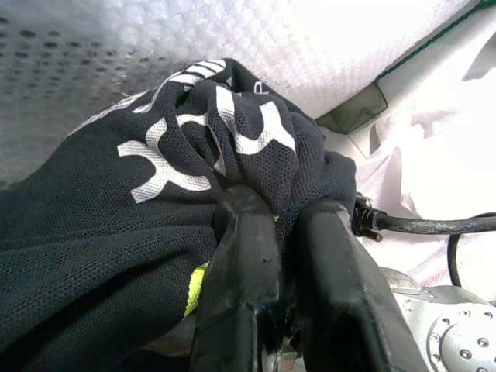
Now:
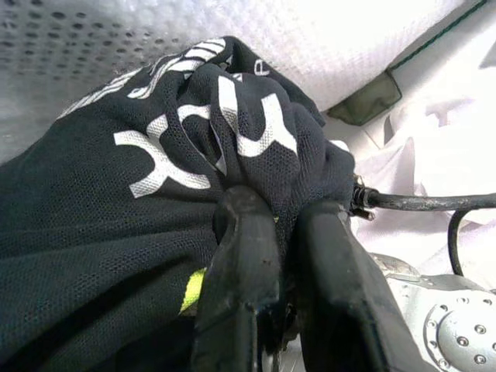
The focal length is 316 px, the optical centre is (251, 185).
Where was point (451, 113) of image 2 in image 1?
[436, 124]
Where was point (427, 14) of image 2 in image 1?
[417, 28]
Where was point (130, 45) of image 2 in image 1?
[112, 63]
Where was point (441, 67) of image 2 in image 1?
[426, 78]
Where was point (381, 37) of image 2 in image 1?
[373, 51]
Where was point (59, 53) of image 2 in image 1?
[30, 72]
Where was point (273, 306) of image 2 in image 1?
on the gripper
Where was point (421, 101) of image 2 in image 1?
[407, 111]
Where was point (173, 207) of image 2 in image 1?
moved
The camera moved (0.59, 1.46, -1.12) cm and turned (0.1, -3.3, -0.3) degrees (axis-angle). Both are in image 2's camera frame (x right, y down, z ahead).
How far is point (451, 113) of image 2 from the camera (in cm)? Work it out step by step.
In image 1: (436, 124)
Lens distortion: small
With the camera's turn undone = (436, 124) rotated by (-0.1, 3.3, 0.3) degrees = (462, 123)
Shift in x = 462 - 451 = 11 px
Pixels from centre = 462 - 251 = 211 px
Depth = (focal length × move right - pixels from centre × move ahead) / shift = (316 × 0.59 - 211 × (-1.12)) / 11 = (186.44 - (-236.32)) / 11 = 422.76 / 11 = 38.4 cm
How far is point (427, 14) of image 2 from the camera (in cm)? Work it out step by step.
In image 1: (417, 28)
Lens distortion: small
With the camera's turn undone = (417, 28) rotated by (-0.1, 3.3, 0.3) degrees = (442, 24)
Shift in x = 442 - 427 = 15 px
Pixels from centre = 442 - 251 = 191 px
Depth = (focal length × move right - pixels from centre × move ahead) / shift = (316 × 0.59 - 191 × (-1.12)) / 15 = (186.44 - (-213.92)) / 15 = 400.36 / 15 = 26.7 cm
